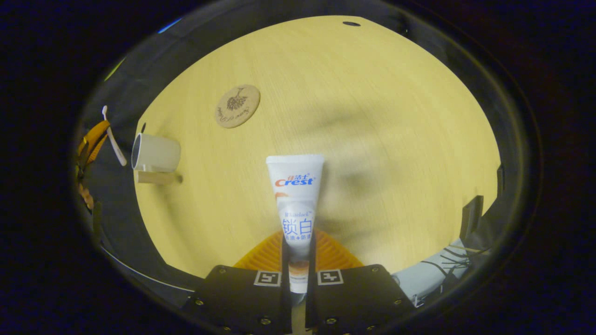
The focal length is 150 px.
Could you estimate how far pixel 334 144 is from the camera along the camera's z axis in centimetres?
17.9

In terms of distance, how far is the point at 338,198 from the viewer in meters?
0.177

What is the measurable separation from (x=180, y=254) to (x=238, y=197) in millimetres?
303

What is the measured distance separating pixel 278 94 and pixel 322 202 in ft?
0.626

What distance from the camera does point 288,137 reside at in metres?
0.195

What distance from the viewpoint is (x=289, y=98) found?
196 millimetres

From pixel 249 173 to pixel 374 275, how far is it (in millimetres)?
199

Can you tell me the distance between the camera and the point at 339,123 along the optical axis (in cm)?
17.6

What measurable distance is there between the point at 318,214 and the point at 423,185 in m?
0.146

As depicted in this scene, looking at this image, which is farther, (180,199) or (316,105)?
(180,199)

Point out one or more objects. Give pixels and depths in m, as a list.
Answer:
- pale yellow wood-grain bench [372,116]: 0.163 m

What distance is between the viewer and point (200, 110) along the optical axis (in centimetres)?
25.2

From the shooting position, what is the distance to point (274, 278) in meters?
0.067

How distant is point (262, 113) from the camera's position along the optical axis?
0.208 meters

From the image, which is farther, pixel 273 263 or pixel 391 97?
pixel 391 97

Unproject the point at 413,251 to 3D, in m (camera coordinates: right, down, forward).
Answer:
(0.169, 0.112, 0.142)

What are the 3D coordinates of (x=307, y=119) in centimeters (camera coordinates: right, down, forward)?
(1.8, -9.4, 18.8)

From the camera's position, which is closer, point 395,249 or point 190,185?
point 395,249
